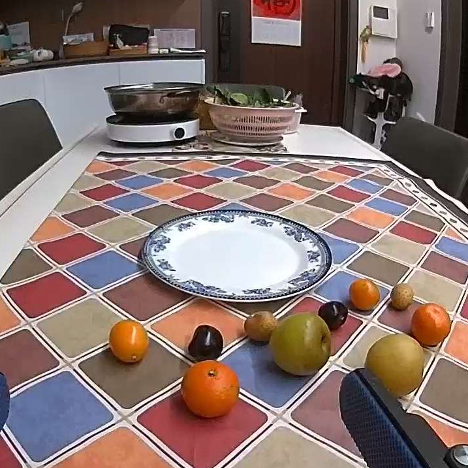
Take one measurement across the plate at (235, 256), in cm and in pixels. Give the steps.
Real span: about 21.2 cm
Edge pixels: (144, 244), (330, 267)
Span in pixels = sqrt((330 - 144)^2 + (267 - 244)^2) = 187 px
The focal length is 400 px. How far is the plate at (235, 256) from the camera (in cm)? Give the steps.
Distance from the camera = focal length * real span / span in pixels = 400 * 21.2 / 187 = 45.3 cm
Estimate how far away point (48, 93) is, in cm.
200.2
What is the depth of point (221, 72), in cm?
234.9
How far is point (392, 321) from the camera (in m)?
0.344
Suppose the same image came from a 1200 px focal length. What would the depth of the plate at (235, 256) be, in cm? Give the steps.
Distance from the camera = focal length * real span / span in pixels = 1200 * 21.2 / 187 = 136.0 cm
